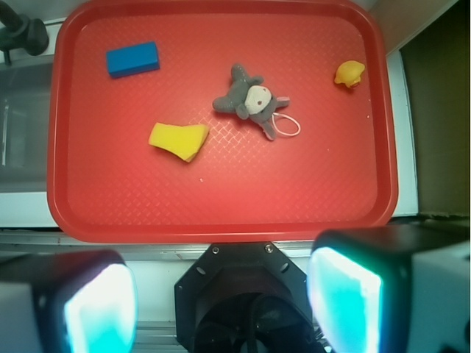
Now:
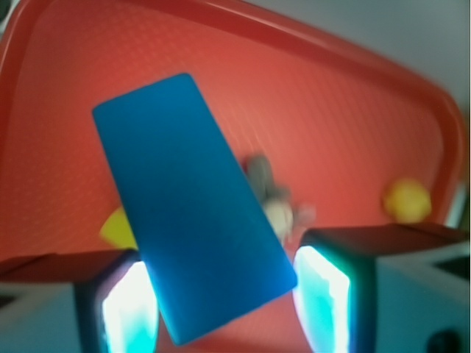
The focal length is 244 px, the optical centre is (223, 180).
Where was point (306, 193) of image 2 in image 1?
[279, 90]
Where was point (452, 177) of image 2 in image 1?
[376, 48]
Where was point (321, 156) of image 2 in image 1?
[280, 64]
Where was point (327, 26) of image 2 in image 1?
out of view
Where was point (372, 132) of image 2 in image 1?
[307, 41]
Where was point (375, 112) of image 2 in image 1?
[304, 28]
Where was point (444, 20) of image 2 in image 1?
out of view
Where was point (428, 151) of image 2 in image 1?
[353, 41]
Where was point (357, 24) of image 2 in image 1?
out of view
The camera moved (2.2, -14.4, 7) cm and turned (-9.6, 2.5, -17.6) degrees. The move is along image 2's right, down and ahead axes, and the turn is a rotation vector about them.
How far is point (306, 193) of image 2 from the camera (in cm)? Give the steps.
Match in image 1: (279, 90)
Lens distortion: small
Corrected for the turn = (279, 90) rotated by (9.6, -2.5, 17.6) degrees = (304, 64)
Shift in y = 64 - 193 = -129 px
Pixels from centre = 64 - 180 = -116 px
Depth = (focal length * move down - pixels from centre * move ahead) / shift = (244 * (-14.4) - (-116) * 7) / (-129) = (-3513.6 - (-812)) / (-129) = -2701.6 / (-129) = 20.9 cm
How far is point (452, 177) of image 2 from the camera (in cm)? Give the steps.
Match in image 1: (376, 48)
Lens distortion: too large to triangulate
Depth by eye ~ 19.8 cm
